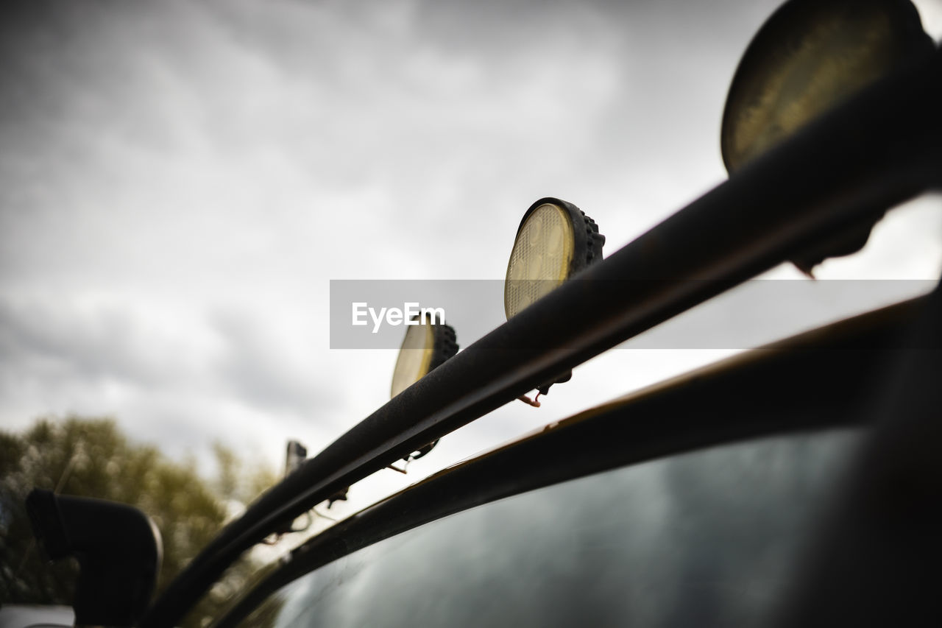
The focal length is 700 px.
**wondering how long the black light housing near (549,258) is**
13.5 centimetres

**what is distance of the black light housing near (549,258) to the camera**
46.3 centimetres

